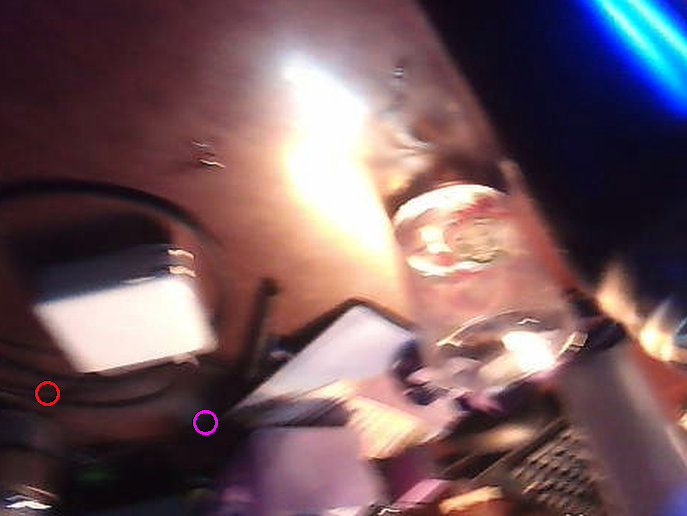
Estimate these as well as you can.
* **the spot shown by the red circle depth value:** 45.7 cm
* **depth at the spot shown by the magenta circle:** 53.0 cm
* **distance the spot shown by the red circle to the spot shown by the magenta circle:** 12.5 cm
